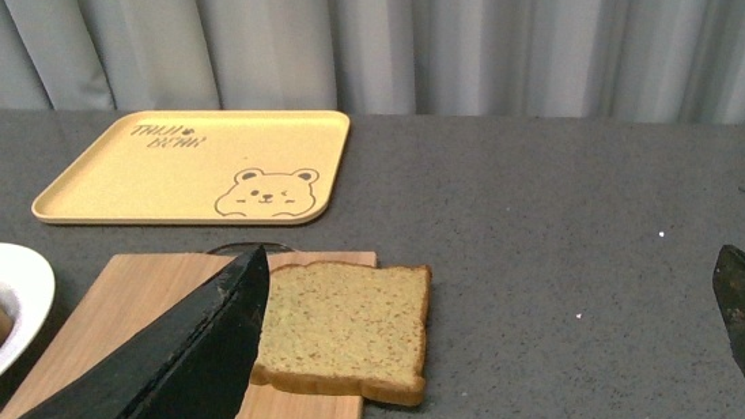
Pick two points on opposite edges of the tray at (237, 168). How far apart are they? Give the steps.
Physical span ≈ 31.2 cm
Opposite edges: (68, 168), (337, 168)
Span in pixels = 337 - 68 = 269 px
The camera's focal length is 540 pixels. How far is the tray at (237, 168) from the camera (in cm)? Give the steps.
Distance from the camera = focal length × physical span / span in pixels = 540 × 31.2 / 269 = 62.6 cm
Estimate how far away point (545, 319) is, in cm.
44.3
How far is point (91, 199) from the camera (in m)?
0.587
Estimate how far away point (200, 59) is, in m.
0.723
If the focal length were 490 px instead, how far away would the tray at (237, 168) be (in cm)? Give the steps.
Distance from the camera = focal length × physical span / span in pixels = 490 × 31.2 / 269 = 56.8 cm
